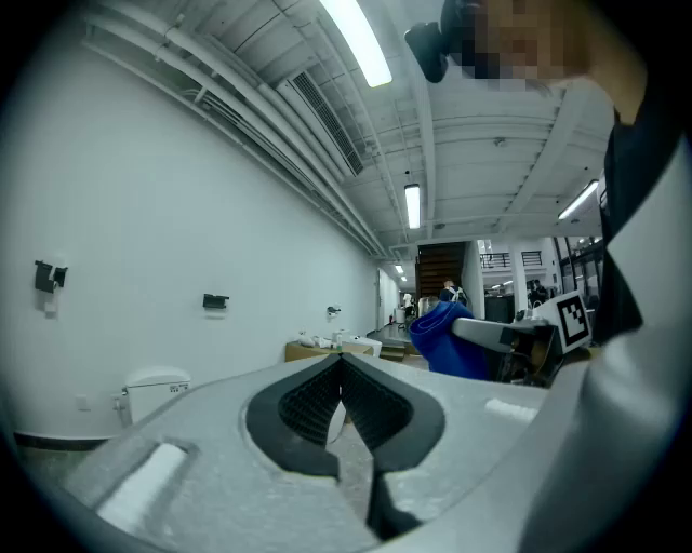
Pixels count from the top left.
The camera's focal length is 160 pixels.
Q1. how far behind the cloth near (x=446, y=344), depth-wise, is the surface at (x=385, y=234)?
A1. The camera's distance to the surface at (x=385, y=234) is greater than its distance to the cloth near (x=446, y=344) by 3.86 meters.

Q2. Estimate the distance between the camera and the surface at (x=311, y=322).
A2. The surface at (x=311, y=322) lies at roughly 2.16 meters from the camera.

Q3. Depth reading at the surface at (x=457, y=371)?
A3. The surface at (x=457, y=371) lies at roughly 0.16 meters from the camera.

Q4. The surface at (x=337, y=237) nearer to the lens than the surface at (x=297, y=154)? Yes or no?
A4. no

Q5. Range to the surface at (x=335, y=317)?
A5. Seen from the camera, the surface at (x=335, y=317) lies at a depth of 2.72 meters.

